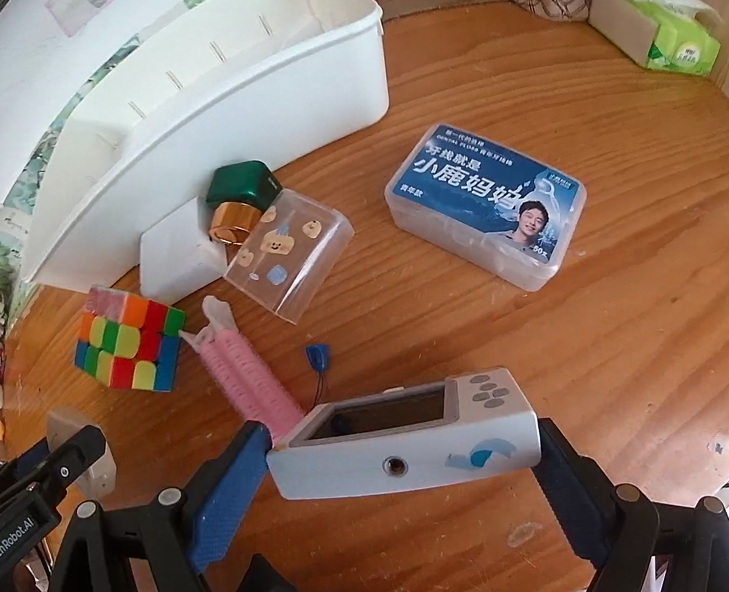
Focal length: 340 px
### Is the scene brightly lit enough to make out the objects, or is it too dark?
Bright enough to make out the objects

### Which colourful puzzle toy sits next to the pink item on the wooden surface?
A Rubik's-style cube

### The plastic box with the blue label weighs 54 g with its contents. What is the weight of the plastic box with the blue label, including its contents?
54 g

### Depth estimate for pixel (196, 410), please. A rough figure will do.
Pixel (196, 410) sits about 19 centimeters away.

### i need the depth for pixel (546, 220)
A rough figure will do.
About 14 centimeters from the camera.

### Which one is less deep in the scene, pixel (170, 453) or the table at (616, 325)?
The nearer one is the table at (616, 325).

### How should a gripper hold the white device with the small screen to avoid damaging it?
Gently by its ends, without pressing the screen

